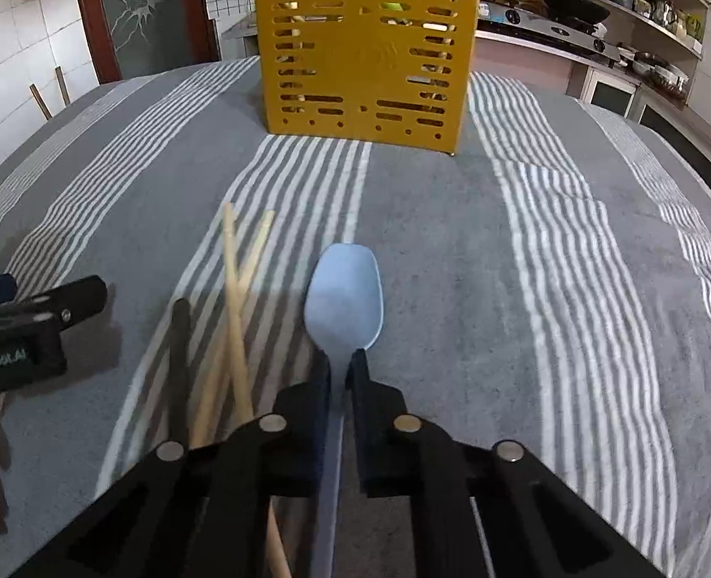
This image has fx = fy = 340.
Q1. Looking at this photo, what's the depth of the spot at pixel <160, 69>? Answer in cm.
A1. Approx. 110.1 centimetres.

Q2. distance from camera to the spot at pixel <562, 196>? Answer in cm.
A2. Approx. 20.0 centimetres.

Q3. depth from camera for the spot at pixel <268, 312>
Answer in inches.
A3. Approx. 5.7 inches.

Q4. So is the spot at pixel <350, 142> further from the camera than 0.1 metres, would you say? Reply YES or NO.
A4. YES.

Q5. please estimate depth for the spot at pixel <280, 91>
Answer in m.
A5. Approx. 0.215 metres.

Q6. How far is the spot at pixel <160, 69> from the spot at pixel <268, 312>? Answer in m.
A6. Approx. 1.632 metres.

